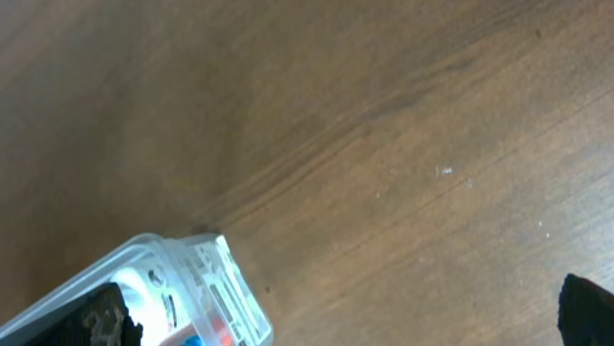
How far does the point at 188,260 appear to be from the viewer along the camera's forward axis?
1.024 ft

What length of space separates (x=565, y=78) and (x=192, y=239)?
0.32 m

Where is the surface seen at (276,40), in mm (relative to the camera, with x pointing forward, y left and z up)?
(367, 27, 117)

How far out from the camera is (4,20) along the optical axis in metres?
0.46

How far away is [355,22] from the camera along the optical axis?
345 millimetres

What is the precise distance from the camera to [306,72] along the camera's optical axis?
1.177 feet

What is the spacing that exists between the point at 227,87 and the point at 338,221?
0.515 ft

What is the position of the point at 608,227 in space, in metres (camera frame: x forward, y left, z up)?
(0.293, -0.218, -0.040)

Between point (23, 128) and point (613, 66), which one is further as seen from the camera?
point (23, 128)

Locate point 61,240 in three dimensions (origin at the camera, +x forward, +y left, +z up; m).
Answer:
(0.441, 0.251, -0.069)

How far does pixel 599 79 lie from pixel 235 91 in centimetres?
29.2

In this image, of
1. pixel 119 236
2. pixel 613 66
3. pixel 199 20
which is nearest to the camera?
pixel 613 66

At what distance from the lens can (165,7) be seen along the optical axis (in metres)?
0.40

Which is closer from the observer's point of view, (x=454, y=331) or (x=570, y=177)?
(x=570, y=177)

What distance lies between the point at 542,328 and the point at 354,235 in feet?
0.51

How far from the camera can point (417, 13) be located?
330 millimetres

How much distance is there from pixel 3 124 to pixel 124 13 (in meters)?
0.19

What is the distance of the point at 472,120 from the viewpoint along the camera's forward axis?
31.9 cm

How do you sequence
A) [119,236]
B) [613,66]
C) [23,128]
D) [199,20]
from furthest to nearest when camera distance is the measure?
[23,128], [119,236], [199,20], [613,66]

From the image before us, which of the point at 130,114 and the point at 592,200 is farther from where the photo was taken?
the point at 130,114

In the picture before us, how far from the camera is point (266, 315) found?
1.209ft

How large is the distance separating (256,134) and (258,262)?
0.11 m

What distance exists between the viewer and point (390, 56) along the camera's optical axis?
0.34 metres
